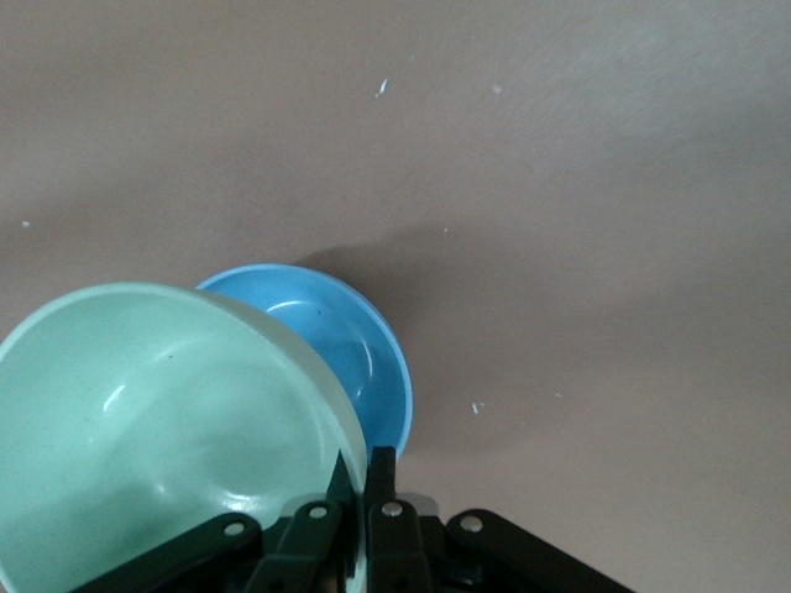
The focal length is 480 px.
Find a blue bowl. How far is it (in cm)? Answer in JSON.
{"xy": [366, 345], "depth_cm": 25.2}
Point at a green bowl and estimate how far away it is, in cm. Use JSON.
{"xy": [160, 419], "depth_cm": 18.2}
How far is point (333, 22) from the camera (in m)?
0.242
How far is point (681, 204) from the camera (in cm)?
23.8
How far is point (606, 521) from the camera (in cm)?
27.7
